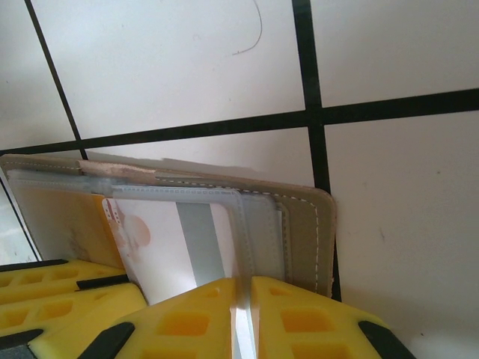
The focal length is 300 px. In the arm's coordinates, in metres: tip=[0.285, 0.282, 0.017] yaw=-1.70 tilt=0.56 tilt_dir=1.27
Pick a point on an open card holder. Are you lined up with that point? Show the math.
Open card holder: pixel (303, 224)
Spot straight below the gripper: (245, 291)
Gap right in the image ≈ 0.017 m
Gap up in the image ≈ 0.027 m
Image right, in the arm's axes = (cos(yaw), sin(yaw)) = (cos(-1.70), sin(-1.70)) = (-0.129, -0.992)
Image up, in the arm's axes = (-sin(yaw), cos(yaw)) = (0.992, -0.129)
Move = gap right × image right + gap up × image up = 0.017 × (-0.129, -0.992) + 0.027 × (0.992, -0.129) = (0.025, -0.020) m
Target = tip + move = (0.285, 0.282) + (0.025, -0.020) = (0.310, 0.262) m
Length of the move = √(0.025² + (-0.020)²) = 0.032 m
Lined up (within 0.02 m)? 0.032 ≥ 0.02, so no
